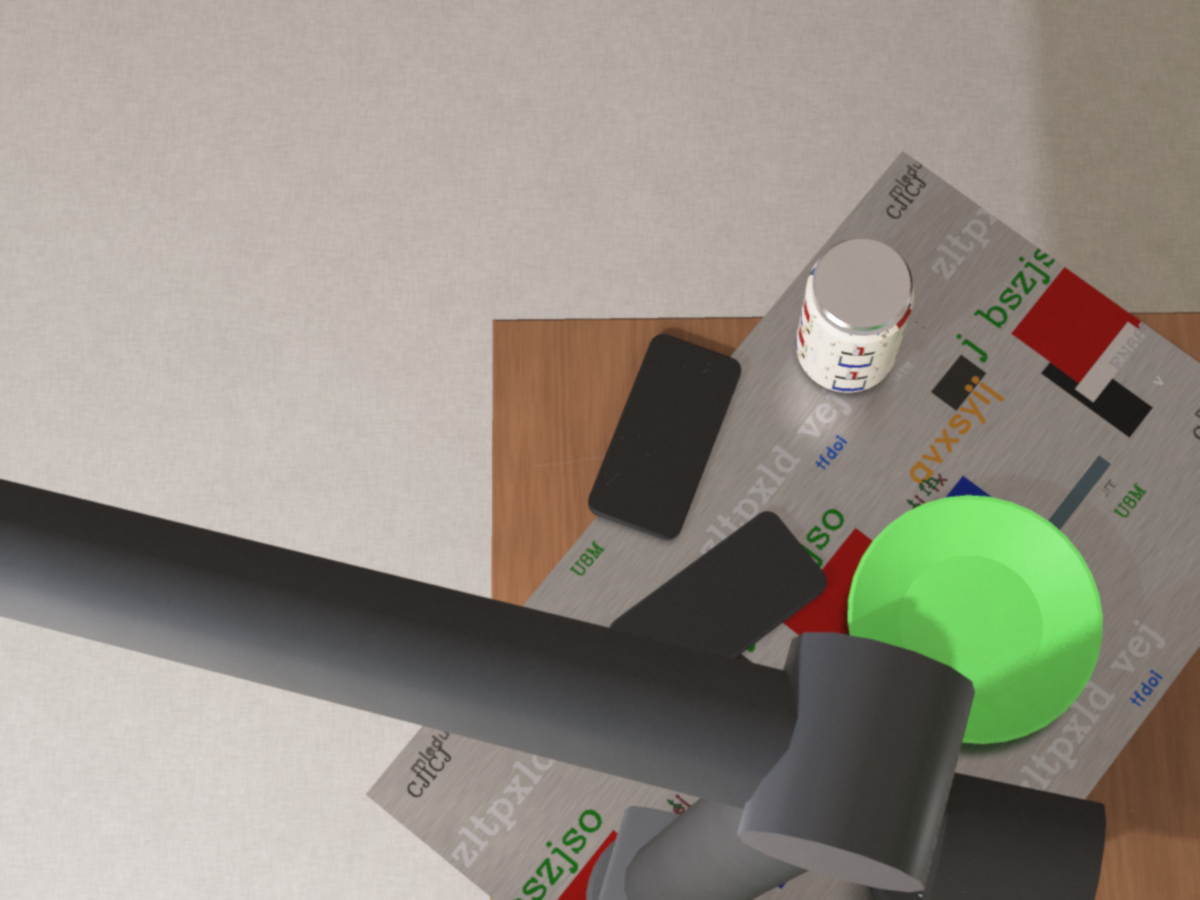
Roughly how much farther back than pixel (707, 715) is the jar near (854, 314)? (in m) Answer in a sentence.
Answer:
The front-to-back separation from pixel (707, 715) back to the jar near (854, 314) is 0.68 m.
In this picture, how far from the camera is the phone near (731, 591)? (in m) Answer in a sentence.
Answer:
Measured from the camera, the phone near (731, 591) is 1.81 m away.
Which of these two is further from the camera: pixel (926, 668), pixel (591, 511)? Answer in a sentence.
Answer:
Between pixel (926, 668) and pixel (591, 511), the more distant from the lens is pixel (591, 511).
Camera-to-plate near (985, 607) range? (in m) Answer in a sentence.
Answer:
The photo places the plate near (985, 607) at a depth of 1.81 m.
How far back from the lens is pixel (1073, 579)? (in m) Tell me briefly.
Answer:
Pixel (1073, 579) is at a depth of 1.80 m.
